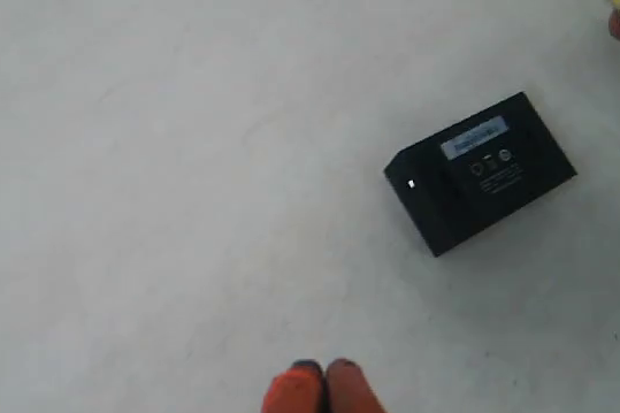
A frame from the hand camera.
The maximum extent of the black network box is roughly 83 millimetres.
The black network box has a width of 49 millimetres.
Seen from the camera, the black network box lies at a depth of 267 millimetres.
